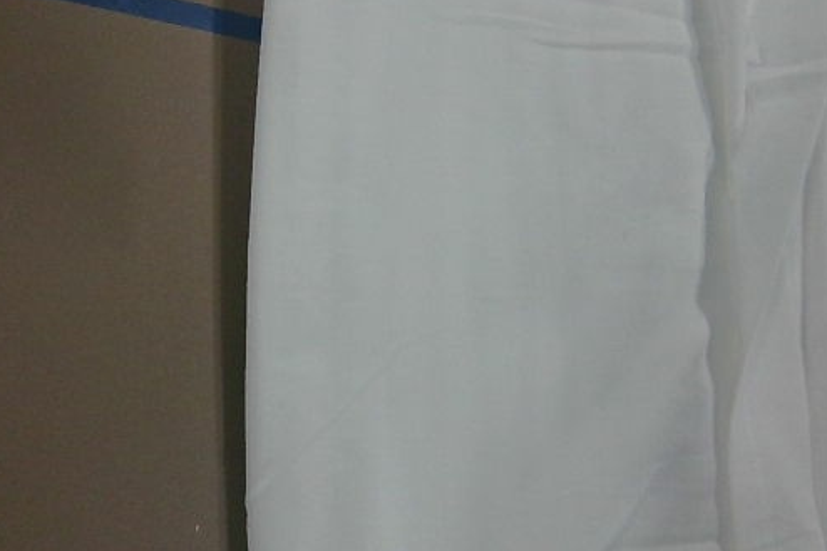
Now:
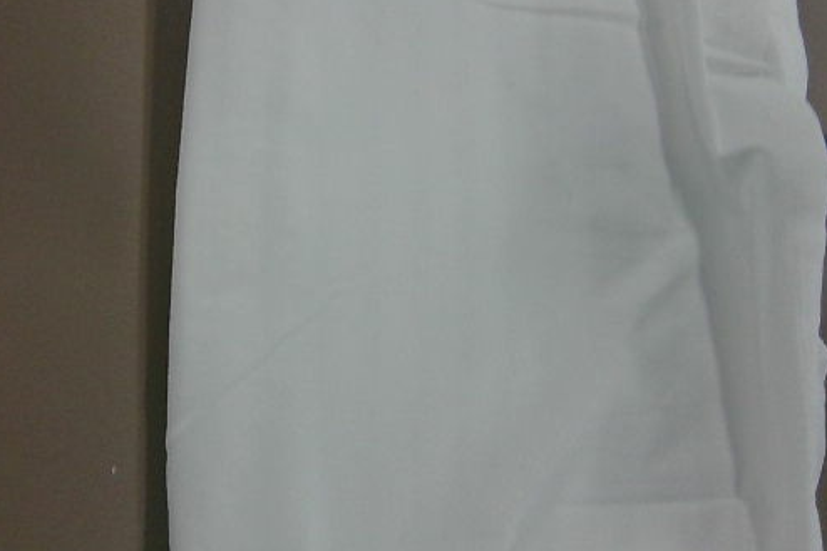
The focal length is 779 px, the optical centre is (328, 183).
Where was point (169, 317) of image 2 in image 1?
[245, 377]
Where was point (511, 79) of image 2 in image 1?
[567, 120]
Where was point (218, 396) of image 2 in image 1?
[293, 451]
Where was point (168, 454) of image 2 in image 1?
[247, 511]
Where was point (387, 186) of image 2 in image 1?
[450, 236]
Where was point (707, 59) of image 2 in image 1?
[757, 87]
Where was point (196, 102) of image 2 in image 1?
[265, 164]
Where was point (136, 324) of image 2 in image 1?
[213, 385]
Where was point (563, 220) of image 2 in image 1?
[620, 259]
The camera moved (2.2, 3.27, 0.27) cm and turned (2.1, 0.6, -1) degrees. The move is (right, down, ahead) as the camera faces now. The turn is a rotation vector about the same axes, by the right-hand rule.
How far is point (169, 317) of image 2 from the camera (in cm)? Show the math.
Same point in image 1: (245, 377)
Lens distortion: small
Without the rotation = (245, 377) rotated by (-2.1, -0.6, 1) degrees = (232, 406)
Shift in y = 406 − 317 = 89 px
Pixels from centre = 406 − 183 = 223 px
Depth = (focal length × move down − pixels from centre × move ahead) ÷ shift = (779 × 3.27 − 223 × 0.27) ÷ 89 = (2547.33 − 60.21) ÷ 89 = 2487.12 ÷ 89 = 27.9 cm
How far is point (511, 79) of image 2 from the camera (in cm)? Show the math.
Same point in image 1: (567, 120)
Lens distortion: small
Without the rotation = (567, 120) rotated by (-2.1, -0.6, 1) degrees = (558, 153)
Shift in y = 153 − 79 = 74 px
Pixels from centre = 153 − 183 = -30 px
Depth = (focal length × move down − pixels from centre × move ahead) ÷ shift = (779 × 3.27 − (-30) × 0.27) ÷ 74 = (2547.33 − (-8.1)) ÷ 74 = 2555.43 ÷ 74 = 34.5 cm
